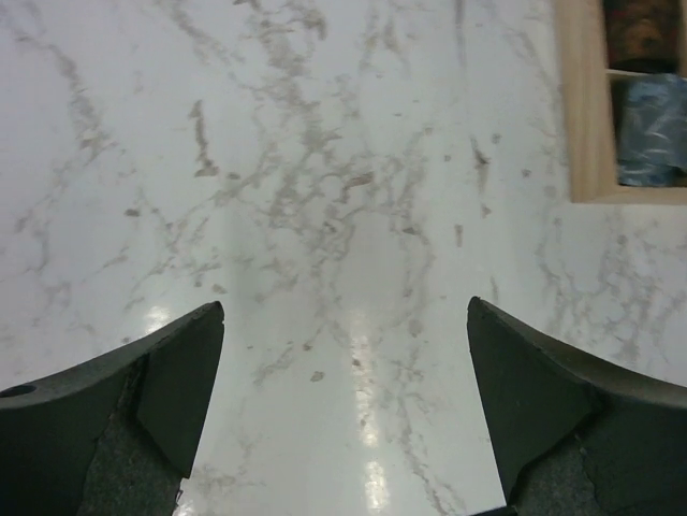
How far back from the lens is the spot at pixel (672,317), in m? 0.438
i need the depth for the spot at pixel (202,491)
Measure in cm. 31.0
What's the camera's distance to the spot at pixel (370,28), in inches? 14.8
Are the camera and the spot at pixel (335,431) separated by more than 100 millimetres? Yes.
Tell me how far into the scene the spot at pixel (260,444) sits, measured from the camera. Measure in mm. 323
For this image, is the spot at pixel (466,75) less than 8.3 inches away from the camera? No.
